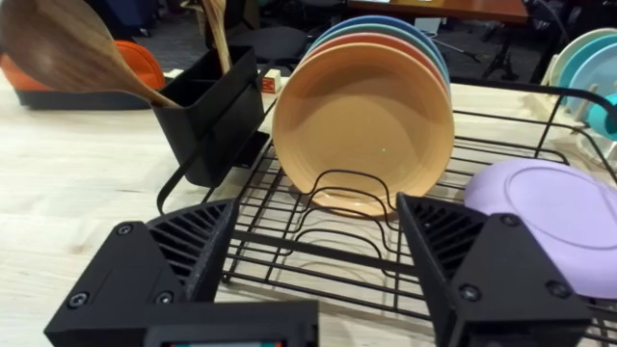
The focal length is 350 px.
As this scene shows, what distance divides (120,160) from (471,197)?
42.9 cm

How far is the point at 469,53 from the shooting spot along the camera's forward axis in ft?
10.63

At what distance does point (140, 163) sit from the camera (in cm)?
45.6

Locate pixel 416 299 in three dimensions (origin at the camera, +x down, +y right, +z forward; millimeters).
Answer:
(115, 91, 309)

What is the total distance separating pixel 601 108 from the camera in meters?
0.44

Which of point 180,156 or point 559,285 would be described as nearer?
point 559,285

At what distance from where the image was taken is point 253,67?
0.42 metres

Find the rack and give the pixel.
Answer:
[318,240]

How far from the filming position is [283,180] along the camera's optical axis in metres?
0.43

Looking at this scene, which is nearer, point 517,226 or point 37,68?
point 517,226

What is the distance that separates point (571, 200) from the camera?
347 millimetres

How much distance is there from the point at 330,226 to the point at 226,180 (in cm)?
14.2

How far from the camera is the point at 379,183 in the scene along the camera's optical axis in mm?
371

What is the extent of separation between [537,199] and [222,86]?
333 mm

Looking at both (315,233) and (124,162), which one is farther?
(124,162)

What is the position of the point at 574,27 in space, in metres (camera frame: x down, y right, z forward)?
(-0.772, 1.429, 1.925)

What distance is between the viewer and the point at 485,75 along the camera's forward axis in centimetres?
224.5

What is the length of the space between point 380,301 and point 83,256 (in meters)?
0.29
